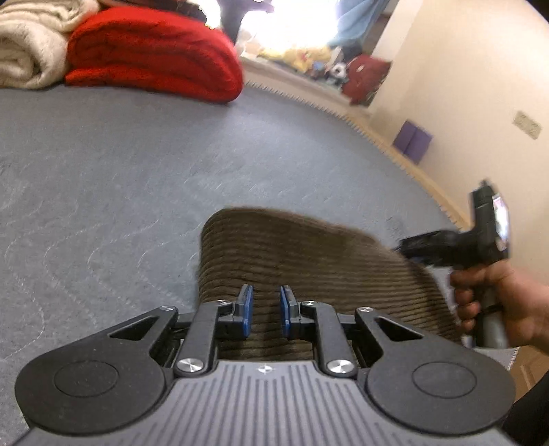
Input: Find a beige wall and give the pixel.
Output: (x=463, y=86)
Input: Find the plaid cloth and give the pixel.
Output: No plaid cloth in this image
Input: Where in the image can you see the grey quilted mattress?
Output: (x=137, y=172)
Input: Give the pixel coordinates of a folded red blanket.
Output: (x=151, y=55)
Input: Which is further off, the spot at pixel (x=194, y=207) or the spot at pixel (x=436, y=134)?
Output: The spot at pixel (x=436, y=134)
